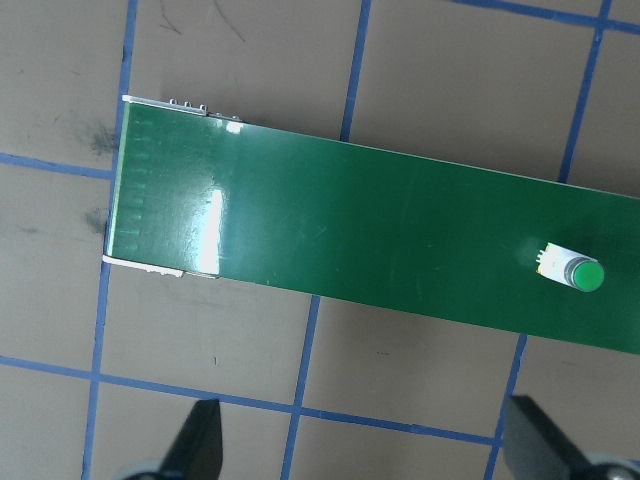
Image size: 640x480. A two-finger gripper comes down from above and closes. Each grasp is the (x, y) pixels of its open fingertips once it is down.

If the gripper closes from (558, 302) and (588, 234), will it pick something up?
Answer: Yes

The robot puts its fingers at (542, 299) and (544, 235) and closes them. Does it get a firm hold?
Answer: No

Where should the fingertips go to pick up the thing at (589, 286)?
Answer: [[560, 308], [580, 225]]

